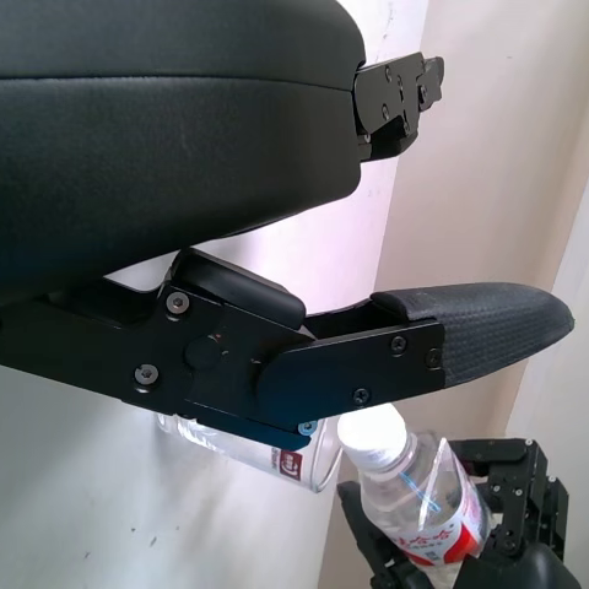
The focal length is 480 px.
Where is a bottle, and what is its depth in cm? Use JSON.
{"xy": [421, 501], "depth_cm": 23.4}
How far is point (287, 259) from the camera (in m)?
0.355
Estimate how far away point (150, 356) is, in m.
0.090
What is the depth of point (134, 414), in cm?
21.9
